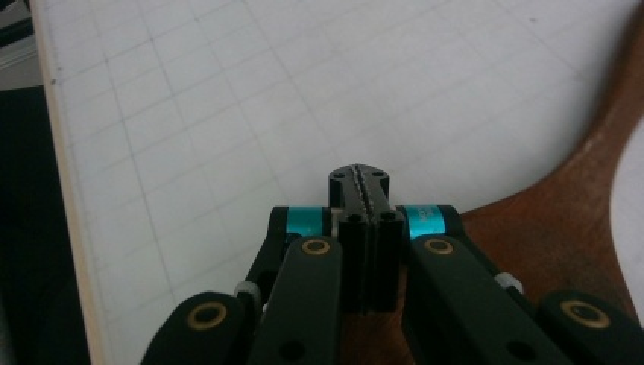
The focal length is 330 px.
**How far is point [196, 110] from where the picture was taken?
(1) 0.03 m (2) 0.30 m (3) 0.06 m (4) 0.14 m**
(4)

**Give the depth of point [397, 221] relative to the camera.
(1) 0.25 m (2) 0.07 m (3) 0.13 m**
(2)

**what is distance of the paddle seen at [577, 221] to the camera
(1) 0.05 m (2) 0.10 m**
(2)

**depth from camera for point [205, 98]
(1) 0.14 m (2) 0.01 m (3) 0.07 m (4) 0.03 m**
(1)

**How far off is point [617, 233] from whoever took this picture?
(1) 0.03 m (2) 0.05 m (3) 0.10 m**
(3)

